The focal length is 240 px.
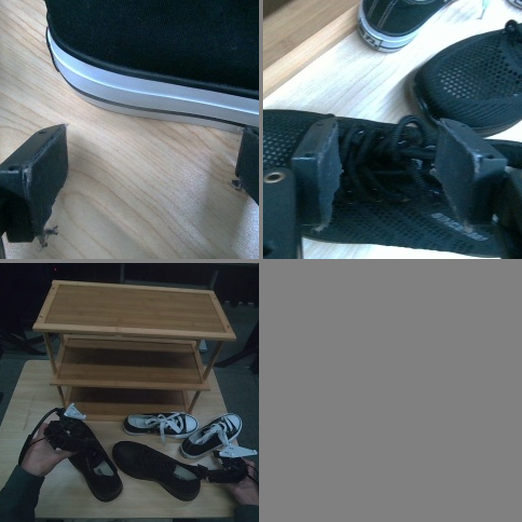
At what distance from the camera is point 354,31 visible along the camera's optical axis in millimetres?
267

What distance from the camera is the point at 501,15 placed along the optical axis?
31.2cm

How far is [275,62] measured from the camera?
231mm

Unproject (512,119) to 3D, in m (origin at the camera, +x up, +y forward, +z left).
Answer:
(0.009, 0.226, -0.109)

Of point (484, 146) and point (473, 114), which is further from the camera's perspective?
point (473, 114)

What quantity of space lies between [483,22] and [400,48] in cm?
11.8

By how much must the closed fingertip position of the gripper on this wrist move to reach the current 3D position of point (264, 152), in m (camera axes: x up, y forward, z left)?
(-0.009, 0.041, 0.086)

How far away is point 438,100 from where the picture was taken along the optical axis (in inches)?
7.92

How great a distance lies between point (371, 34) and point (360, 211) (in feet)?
0.572

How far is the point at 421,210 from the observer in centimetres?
14.7

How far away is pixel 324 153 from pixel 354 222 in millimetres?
98

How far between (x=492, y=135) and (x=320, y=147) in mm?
208

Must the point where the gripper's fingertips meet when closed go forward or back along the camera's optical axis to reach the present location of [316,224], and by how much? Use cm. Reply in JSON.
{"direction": "back", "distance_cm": 3.8}

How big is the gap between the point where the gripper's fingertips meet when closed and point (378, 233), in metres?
0.079

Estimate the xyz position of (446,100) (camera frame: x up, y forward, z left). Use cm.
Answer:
(2.4, 20.1, -4.4)

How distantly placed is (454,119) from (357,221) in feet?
0.382

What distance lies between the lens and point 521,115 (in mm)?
227

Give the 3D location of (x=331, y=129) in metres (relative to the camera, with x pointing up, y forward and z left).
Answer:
(0.000, 0.093, 0.025)

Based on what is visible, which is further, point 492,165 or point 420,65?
point 420,65

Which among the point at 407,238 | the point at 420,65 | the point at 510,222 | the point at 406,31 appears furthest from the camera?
the point at 420,65

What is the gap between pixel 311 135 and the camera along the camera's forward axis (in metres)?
0.088

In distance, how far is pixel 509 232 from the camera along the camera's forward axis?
7.1 centimetres

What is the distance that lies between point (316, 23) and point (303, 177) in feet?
0.781

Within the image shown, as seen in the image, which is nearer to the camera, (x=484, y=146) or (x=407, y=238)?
(x=484, y=146)

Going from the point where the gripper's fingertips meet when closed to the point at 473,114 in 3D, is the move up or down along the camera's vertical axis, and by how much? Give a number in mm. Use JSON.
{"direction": "up", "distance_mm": 21}

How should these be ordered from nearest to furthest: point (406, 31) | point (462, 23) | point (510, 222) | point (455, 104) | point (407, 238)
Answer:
point (510, 222) < point (407, 238) < point (455, 104) < point (406, 31) < point (462, 23)

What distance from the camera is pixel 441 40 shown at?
0.284 m
